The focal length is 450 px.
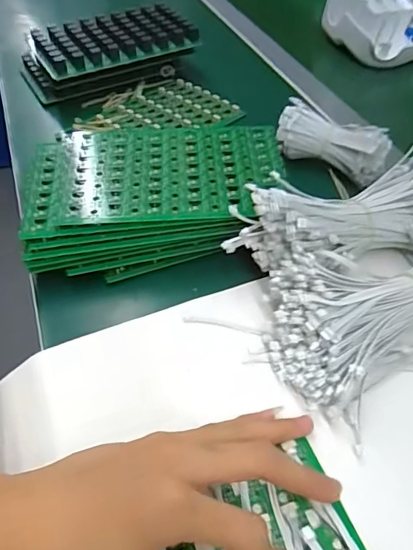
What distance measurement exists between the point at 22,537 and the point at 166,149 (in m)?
0.304

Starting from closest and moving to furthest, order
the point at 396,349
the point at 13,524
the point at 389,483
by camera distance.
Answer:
the point at 13,524 < the point at 389,483 < the point at 396,349

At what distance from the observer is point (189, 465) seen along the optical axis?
0.214 meters

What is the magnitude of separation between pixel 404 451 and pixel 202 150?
278 mm

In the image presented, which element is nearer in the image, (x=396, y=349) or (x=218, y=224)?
(x=396, y=349)

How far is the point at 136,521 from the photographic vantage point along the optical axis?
193mm

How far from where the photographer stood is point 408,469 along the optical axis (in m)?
0.263

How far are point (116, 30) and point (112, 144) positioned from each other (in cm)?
23.5

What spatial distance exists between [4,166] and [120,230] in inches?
60.54

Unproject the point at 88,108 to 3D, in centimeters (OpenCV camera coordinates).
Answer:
(-14.1, -19.9, 54.6)

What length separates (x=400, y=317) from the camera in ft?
0.955

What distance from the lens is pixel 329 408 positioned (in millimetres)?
274

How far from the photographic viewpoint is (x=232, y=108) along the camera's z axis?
1.714 feet

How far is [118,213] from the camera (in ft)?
1.142

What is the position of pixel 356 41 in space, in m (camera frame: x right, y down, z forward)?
(0.198, -0.307, 0.602)

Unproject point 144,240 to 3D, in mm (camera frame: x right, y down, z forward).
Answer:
(-48, -27, 352)

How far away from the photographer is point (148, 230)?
348mm

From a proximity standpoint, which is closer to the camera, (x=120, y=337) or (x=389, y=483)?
(x=389, y=483)

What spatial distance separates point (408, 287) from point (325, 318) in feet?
0.210

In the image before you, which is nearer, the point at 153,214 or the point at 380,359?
the point at 380,359

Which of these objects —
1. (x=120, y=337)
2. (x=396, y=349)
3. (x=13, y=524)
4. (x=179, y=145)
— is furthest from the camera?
(x=179, y=145)

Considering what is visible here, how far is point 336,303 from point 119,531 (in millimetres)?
174

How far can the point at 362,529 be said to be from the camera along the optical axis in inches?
9.57
